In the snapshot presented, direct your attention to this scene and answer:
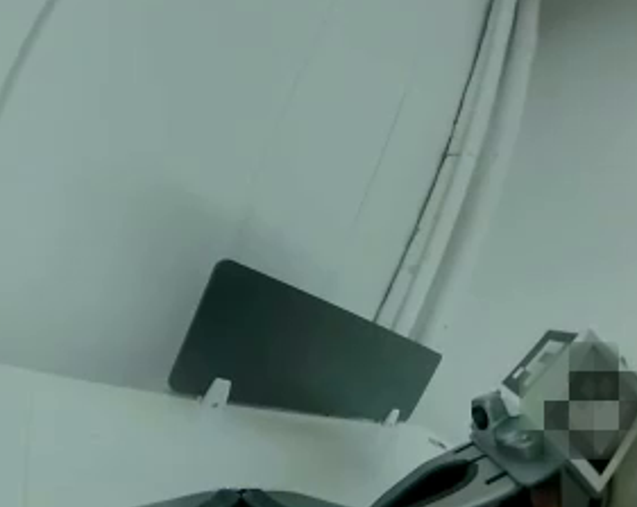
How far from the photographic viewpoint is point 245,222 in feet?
2.210

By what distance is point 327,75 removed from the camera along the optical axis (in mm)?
753

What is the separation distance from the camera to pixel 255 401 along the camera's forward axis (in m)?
0.611

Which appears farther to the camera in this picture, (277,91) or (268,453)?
(277,91)

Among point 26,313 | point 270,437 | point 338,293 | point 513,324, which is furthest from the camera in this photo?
point 513,324

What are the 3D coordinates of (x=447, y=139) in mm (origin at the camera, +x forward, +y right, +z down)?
(1117, 414, -368)

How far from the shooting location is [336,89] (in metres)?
0.777

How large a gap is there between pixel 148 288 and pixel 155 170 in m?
0.205

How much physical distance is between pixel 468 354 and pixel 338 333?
574 millimetres

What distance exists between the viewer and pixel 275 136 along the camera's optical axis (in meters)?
0.689

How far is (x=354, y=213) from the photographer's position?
0.888 m

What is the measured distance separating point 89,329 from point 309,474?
0.443 metres

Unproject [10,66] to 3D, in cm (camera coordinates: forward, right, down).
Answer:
(33.5, -38.9, -28.5)

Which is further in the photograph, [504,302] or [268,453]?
[504,302]

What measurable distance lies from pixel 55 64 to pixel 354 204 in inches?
26.96

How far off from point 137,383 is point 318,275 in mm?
485

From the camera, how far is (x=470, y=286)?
115.1 cm

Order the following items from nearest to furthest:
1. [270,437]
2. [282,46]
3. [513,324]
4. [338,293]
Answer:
[270,437] < [282,46] < [338,293] < [513,324]

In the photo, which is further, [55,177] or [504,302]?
[504,302]

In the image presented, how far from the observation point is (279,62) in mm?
665

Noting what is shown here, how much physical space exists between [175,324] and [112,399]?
0.693 feet

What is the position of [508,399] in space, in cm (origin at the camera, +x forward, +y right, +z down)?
(21.6, 13.5, 9.3)

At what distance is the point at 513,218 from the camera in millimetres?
1158
